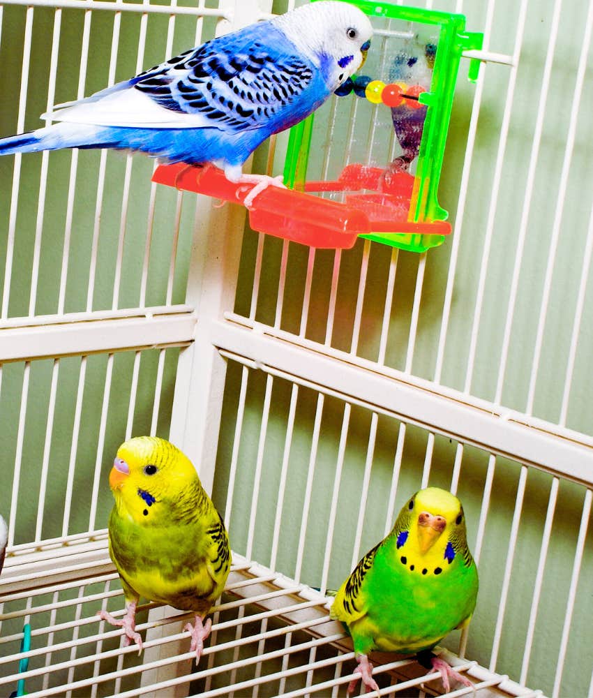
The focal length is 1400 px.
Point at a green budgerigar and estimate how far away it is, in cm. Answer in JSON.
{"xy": [165, 535], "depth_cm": 65.0}
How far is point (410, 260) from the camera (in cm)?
75.8
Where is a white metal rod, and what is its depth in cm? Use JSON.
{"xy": [43, 162], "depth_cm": 70.4}
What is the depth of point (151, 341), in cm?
76.5
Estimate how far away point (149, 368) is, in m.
0.89
